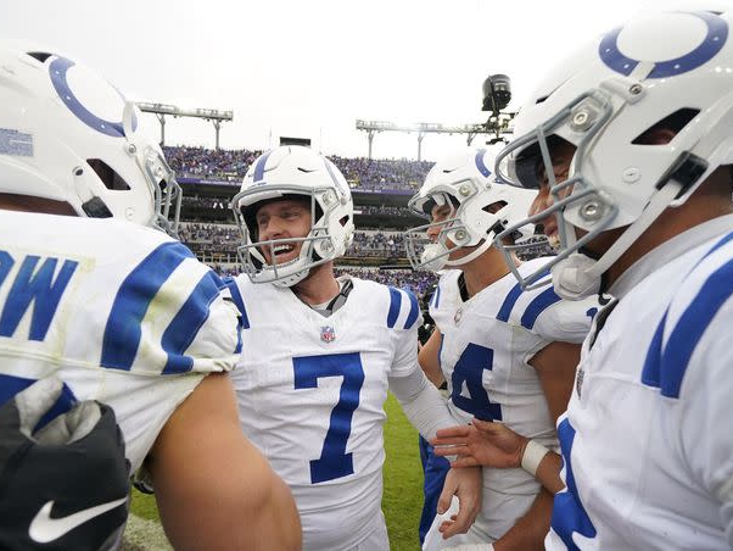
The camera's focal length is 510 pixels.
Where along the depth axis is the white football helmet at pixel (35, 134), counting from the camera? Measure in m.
The camera is 0.585 meters from the white football helmet at pixel (35, 134).
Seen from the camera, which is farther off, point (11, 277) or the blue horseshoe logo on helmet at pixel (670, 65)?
The blue horseshoe logo on helmet at pixel (670, 65).
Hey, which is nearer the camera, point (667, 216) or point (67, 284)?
Point (67, 284), it seems.
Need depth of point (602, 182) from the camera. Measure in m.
About 0.562 meters.
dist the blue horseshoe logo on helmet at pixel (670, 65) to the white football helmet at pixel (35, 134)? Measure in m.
Looks like 0.704 meters.
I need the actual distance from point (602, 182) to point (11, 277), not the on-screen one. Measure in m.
Roughly 0.586 meters in a straight line.
